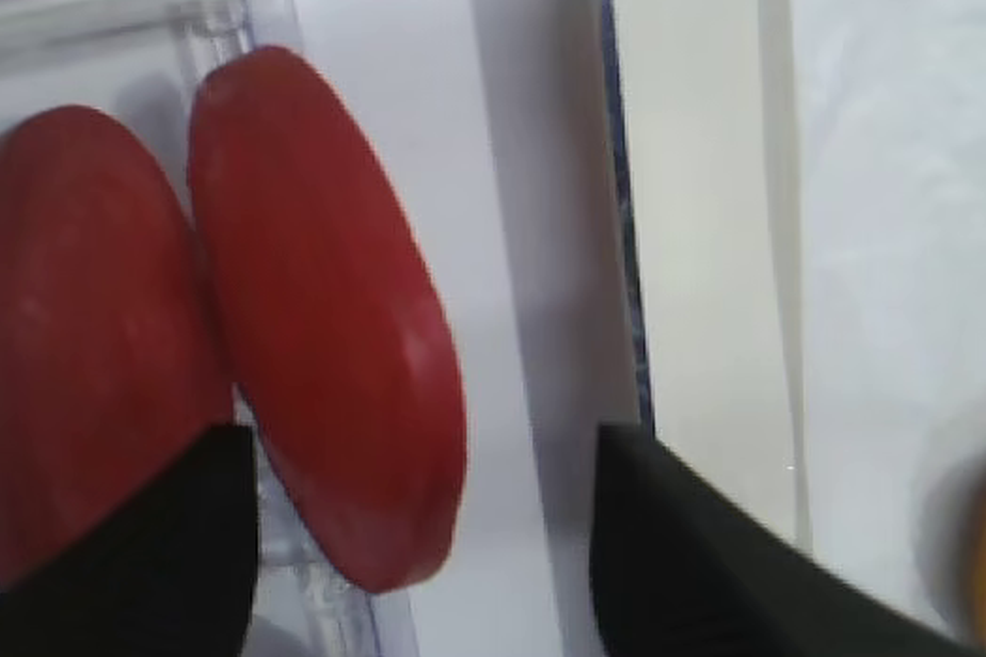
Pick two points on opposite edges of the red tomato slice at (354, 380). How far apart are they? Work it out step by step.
True size: about 7.7 cm
Edge pixels: (226, 66), (432, 571)
Size in pixels = sqrt((432 - 226)^2 + (571 - 66)^2) = 545 px
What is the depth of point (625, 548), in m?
0.104
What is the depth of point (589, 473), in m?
0.196
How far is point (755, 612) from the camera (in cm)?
7.4
